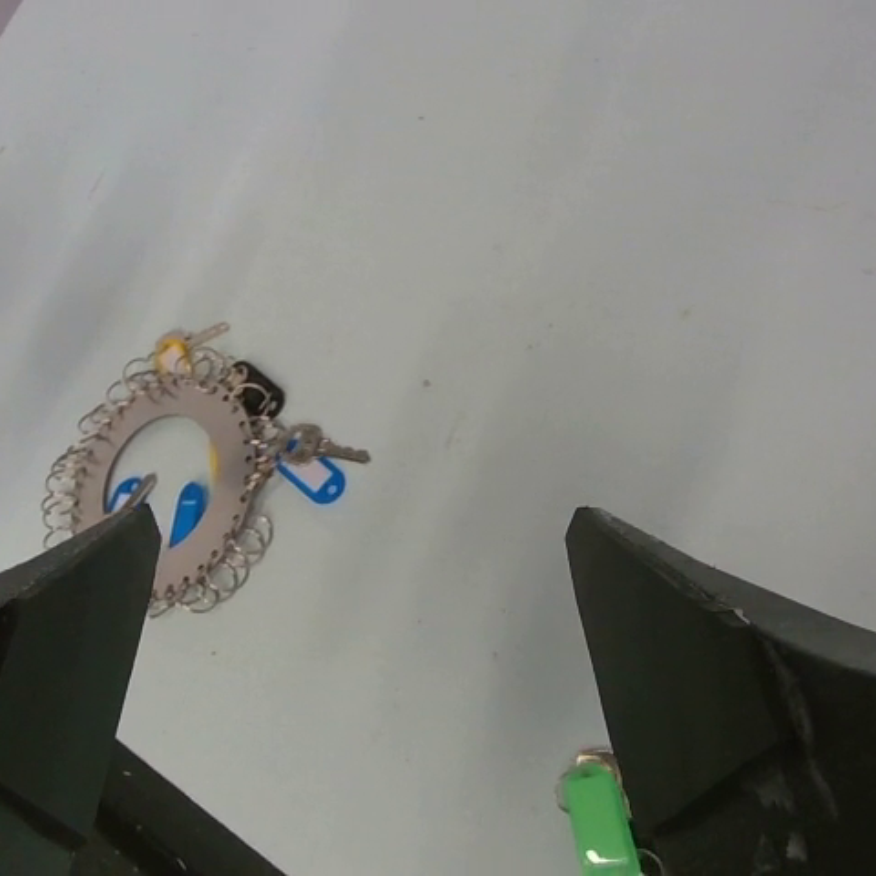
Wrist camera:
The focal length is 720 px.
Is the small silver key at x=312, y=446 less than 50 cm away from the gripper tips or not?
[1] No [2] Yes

2

